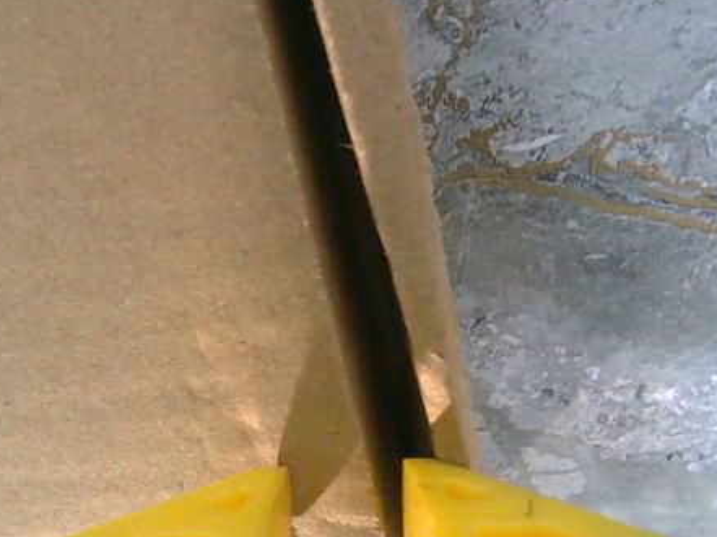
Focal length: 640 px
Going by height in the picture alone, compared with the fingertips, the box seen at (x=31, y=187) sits higher.
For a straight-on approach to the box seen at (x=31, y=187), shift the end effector 2.5 inches to the left and 1.2 inches up.
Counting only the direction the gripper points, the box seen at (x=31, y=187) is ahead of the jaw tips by 2.0 inches.
